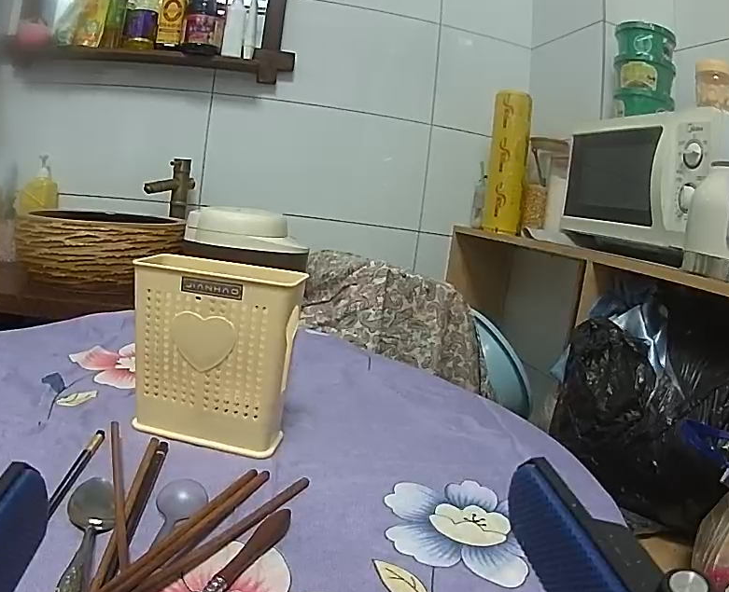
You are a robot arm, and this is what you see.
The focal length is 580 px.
1. hey which is further back, pixel 412,386 or pixel 76,89
pixel 76,89
2. In this picture, how far from the camera is pixel 116,230? Round it.
99 centimetres
3. For this image, determine the depth of pixel 474,485. Round it.
47 centimetres
4. nearer the camera? pixel 365,48 or pixel 295,536
pixel 295,536
5. Along the viewing direction, how far away is pixel 168,323? Round it.
46 centimetres
